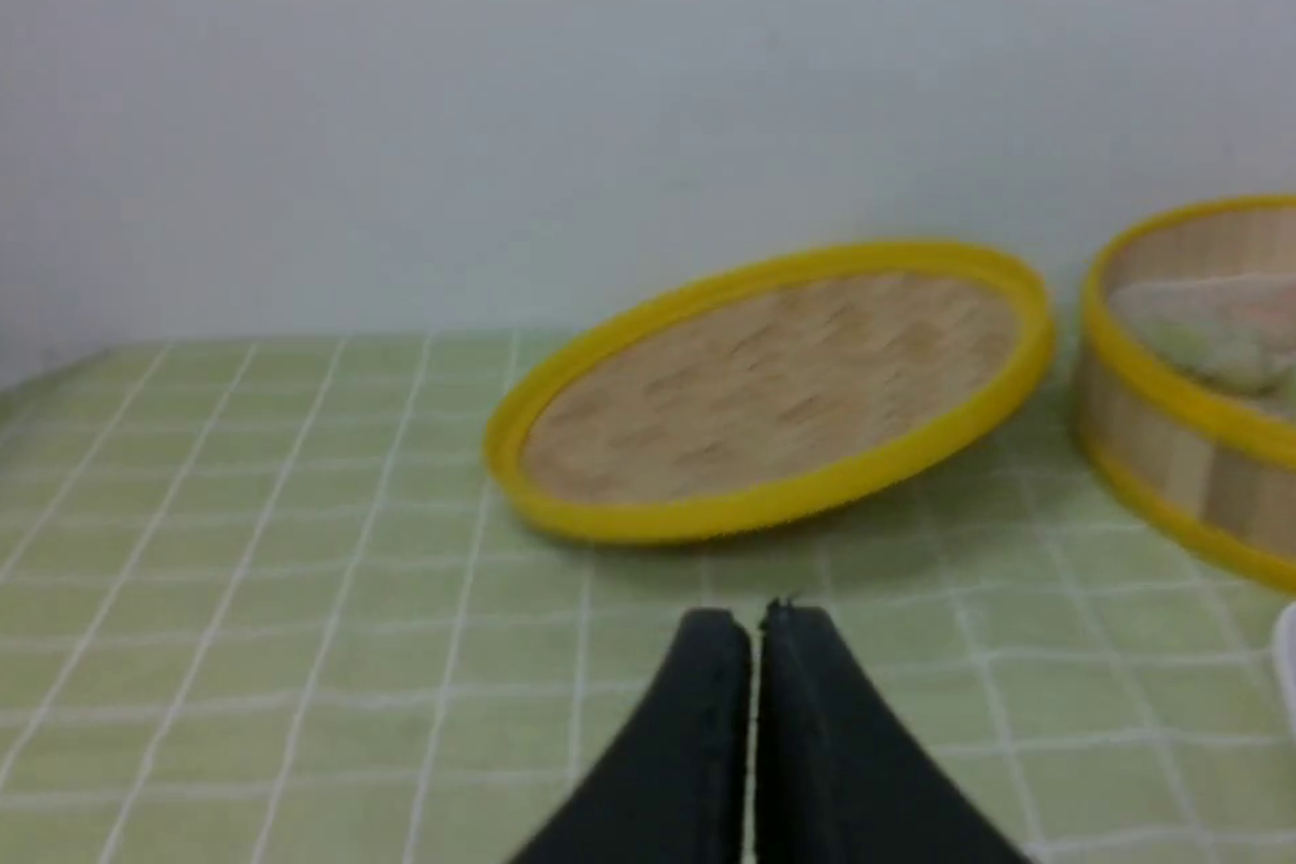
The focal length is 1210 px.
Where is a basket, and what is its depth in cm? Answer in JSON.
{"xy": [792, 383], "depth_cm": 56.9}
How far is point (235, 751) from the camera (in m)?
0.41
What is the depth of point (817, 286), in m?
0.63
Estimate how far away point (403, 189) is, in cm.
62.9
